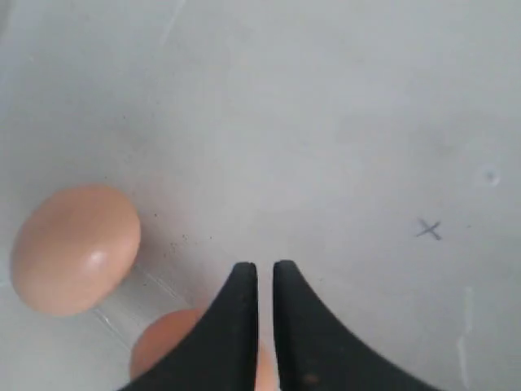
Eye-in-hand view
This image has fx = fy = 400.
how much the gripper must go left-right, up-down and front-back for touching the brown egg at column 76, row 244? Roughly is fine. You'd move 0.07 meters to the left, 0.00 meters up and 0.03 meters forward.
